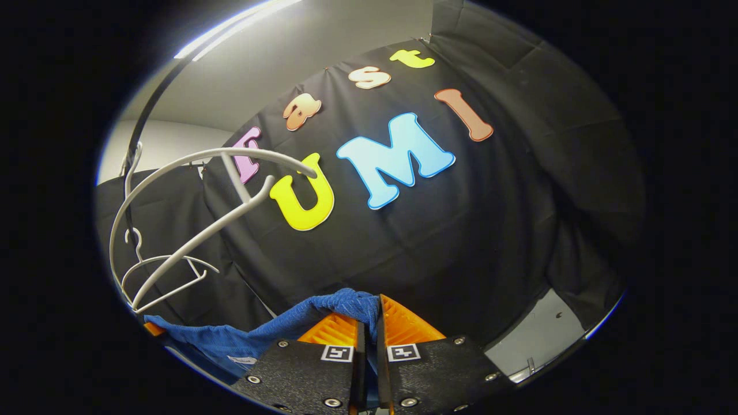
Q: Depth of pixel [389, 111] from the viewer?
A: 603 mm
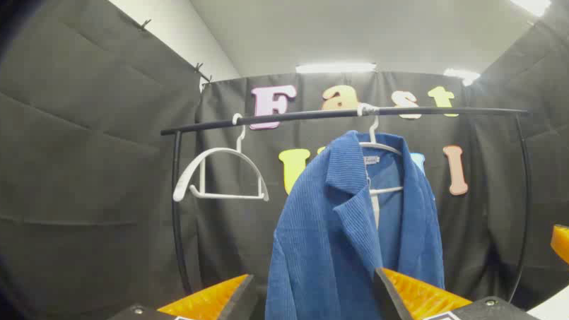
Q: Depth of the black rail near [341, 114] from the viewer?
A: 480 mm
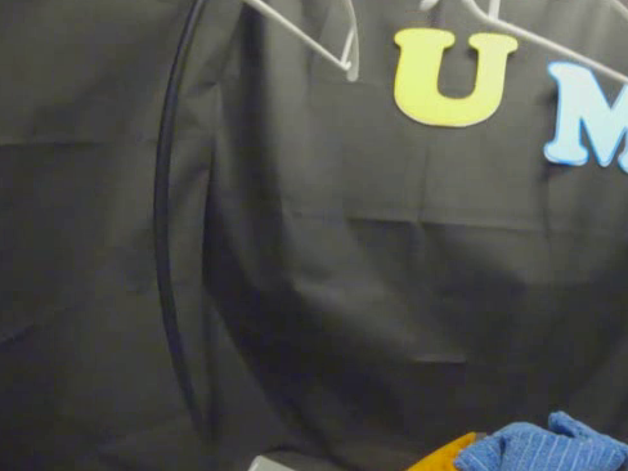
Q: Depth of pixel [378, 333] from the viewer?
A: 926 mm
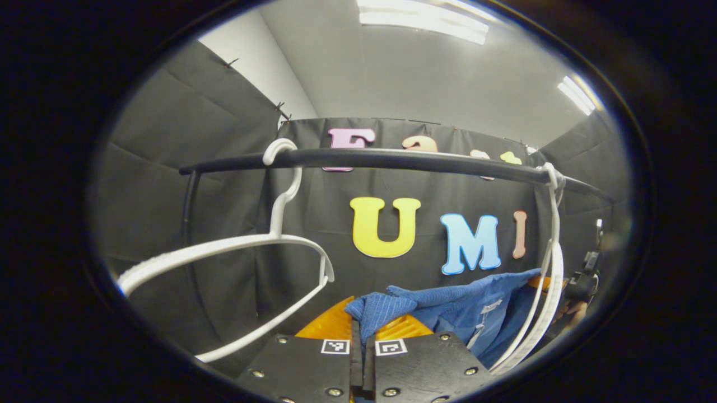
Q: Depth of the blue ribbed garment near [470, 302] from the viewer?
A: 122 mm
